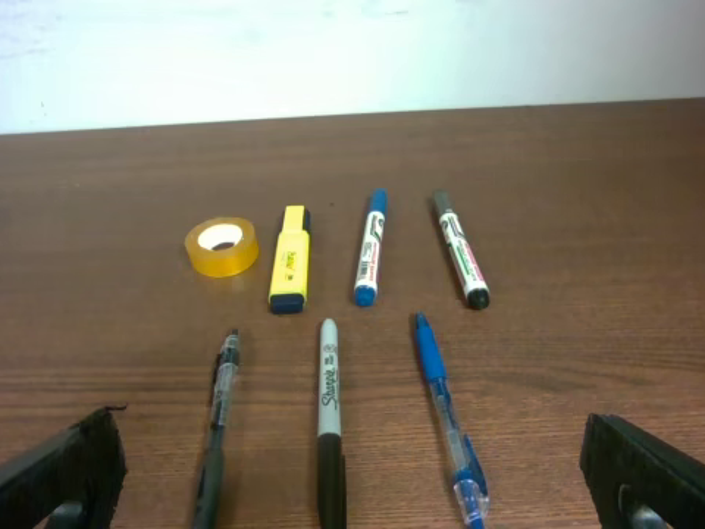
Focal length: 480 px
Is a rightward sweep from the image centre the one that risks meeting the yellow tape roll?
no
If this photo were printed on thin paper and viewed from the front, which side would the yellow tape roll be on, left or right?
left
